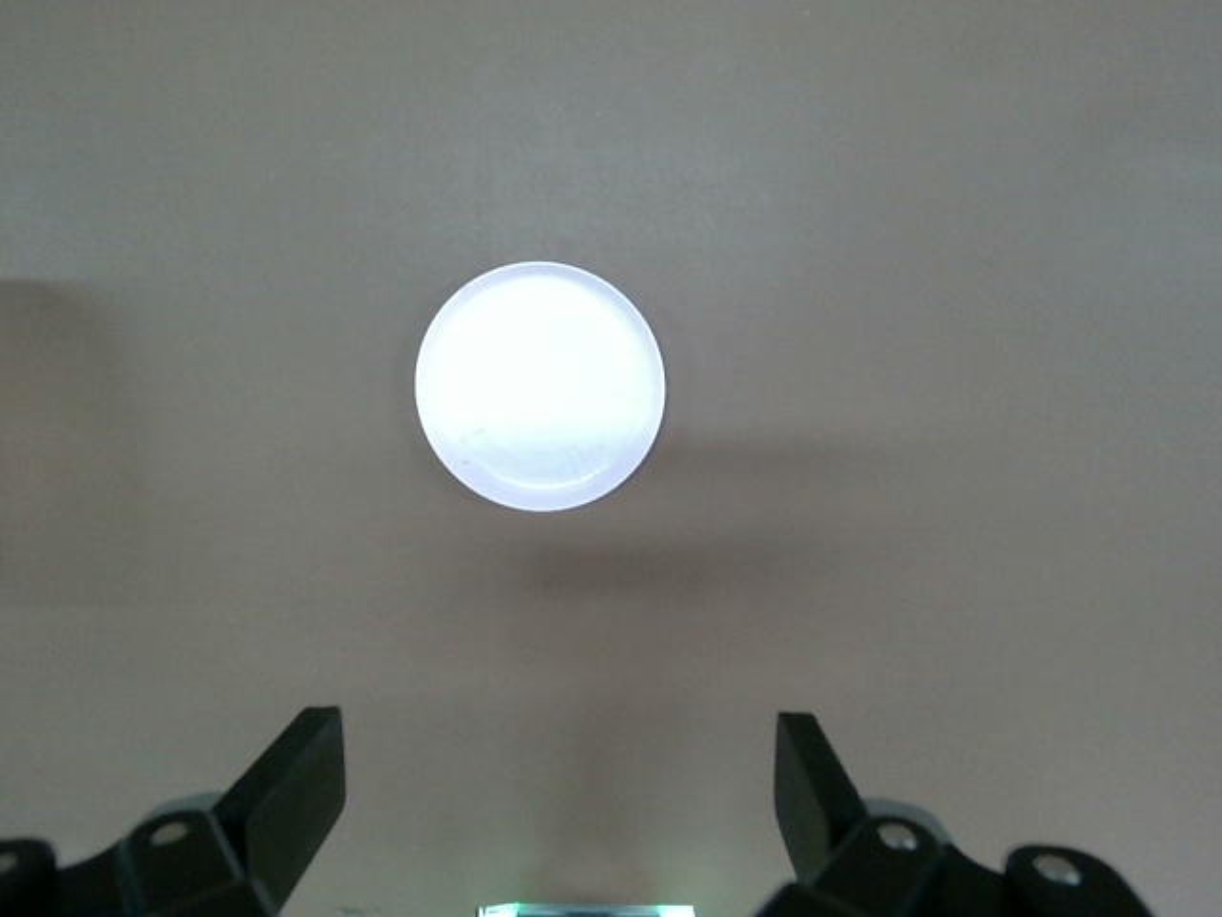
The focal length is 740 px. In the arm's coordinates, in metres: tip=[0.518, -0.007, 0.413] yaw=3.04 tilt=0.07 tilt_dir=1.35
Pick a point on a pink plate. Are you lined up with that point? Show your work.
Pink plate: pixel (541, 384)
Going straight down, the gripper lands at: (600, 441)
Offset right in the image ≈ -0.044 m
Offset up in the image ≈ 0.045 m
Image right, in the arm's axes = (cos(yaw), sin(yaw)) = (cos(3.04), sin(3.04)) = (-0.995, 0.101)
Image up, in the arm's axes = (-sin(yaw), cos(yaw)) = (-0.101, -0.995)
Move = offset right × image right + offset up × image up = -0.044 × (-0.995, 0.101) + 0.045 × (-0.101, -0.995) = (0.039, -0.049) m
New position = tip + move = (0.518, -0.007) + (0.039, -0.049) = (0.557, -0.056) m
Length of the move = √(0.039² + (-0.049)²) = 0.063 m
Lined up (within 0.02 m)? 0.063 ≥ 0.02, so no
